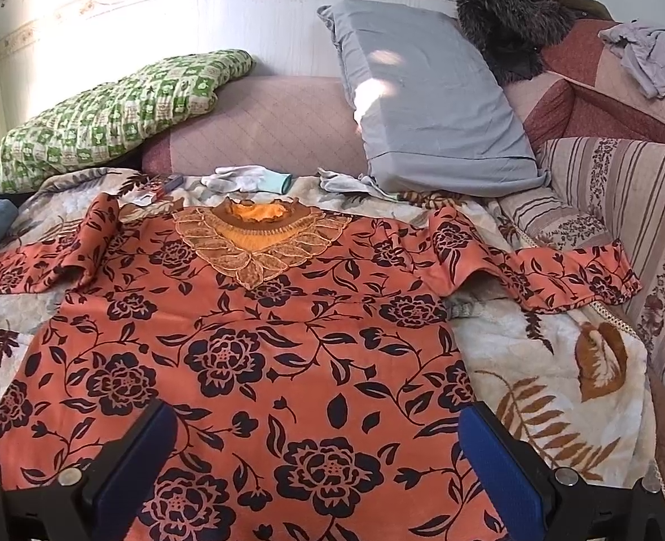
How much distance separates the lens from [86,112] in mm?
559

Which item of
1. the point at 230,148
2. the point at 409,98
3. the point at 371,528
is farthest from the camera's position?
the point at 230,148

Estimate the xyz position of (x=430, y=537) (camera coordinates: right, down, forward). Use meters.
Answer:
(0.076, 0.192, 0.190)

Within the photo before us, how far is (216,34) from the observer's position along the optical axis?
2.568 feet

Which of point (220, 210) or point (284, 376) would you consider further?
point (220, 210)

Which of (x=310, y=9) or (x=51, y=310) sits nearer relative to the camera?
(x=51, y=310)

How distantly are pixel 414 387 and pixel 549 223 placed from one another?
0.453 metres

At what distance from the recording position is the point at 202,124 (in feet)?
2.185

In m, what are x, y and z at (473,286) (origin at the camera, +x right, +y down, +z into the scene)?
(0.194, 0.019, 0.450)

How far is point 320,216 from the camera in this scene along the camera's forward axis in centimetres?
56.3

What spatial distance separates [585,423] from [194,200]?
675 mm

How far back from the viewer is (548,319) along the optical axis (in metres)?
0.411

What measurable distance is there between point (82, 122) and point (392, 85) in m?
0.648

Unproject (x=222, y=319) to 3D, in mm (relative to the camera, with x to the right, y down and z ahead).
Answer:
(-119, 52, 359)

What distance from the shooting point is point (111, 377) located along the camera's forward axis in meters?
0.264

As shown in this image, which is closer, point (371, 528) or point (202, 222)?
point (371, 528)

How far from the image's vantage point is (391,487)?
0.734 feet

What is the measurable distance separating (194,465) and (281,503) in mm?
72

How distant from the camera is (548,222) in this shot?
0.548m

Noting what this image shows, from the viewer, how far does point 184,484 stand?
0.657ft

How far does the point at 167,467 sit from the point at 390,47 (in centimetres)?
79.5

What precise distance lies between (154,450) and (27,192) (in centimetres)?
85.0

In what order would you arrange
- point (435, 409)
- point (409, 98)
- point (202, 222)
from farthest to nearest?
point (409, 98) → point (202, 222) → point (435, 409)
